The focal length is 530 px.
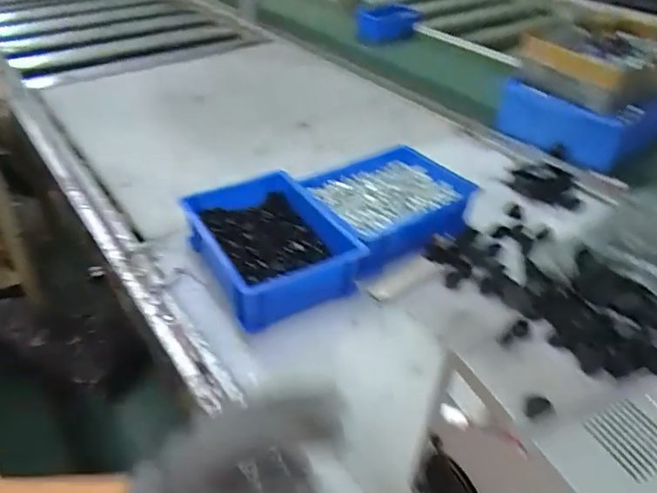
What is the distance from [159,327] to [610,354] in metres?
0.449

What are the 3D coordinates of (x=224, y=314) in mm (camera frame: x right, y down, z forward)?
(-111, 73, 557)

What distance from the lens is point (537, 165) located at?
825mm

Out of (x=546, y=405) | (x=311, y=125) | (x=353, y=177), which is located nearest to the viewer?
(x=546, y=405)

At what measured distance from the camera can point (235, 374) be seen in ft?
1.640

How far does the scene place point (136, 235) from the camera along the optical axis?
0.675 meters

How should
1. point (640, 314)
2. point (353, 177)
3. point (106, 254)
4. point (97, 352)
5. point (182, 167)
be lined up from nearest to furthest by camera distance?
point (640, 314) < point (106, 254) < point (353, 177) < point (182, 167) < point (97, 352)

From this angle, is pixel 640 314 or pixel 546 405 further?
pixel 640 314

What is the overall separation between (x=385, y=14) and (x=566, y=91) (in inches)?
27.26

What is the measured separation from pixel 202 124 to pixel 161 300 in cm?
53.2

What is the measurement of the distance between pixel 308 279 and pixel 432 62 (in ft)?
3.061

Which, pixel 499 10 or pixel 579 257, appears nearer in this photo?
pixel 579 257

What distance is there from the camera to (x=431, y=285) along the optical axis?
2.048ft

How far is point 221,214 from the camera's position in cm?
64.8

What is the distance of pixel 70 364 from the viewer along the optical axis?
133.4 cm

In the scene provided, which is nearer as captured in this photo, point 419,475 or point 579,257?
point 419,475

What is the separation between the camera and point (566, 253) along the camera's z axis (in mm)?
626

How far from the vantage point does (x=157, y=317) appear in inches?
21.55

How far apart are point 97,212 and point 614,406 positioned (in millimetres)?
628

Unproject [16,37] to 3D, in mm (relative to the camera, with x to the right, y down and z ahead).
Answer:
(-766, -515, 1248)

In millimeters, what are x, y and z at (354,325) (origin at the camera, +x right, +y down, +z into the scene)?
(27, 82, 555)

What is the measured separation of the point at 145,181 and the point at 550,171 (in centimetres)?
77.0

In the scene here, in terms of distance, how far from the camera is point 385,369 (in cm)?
52.7
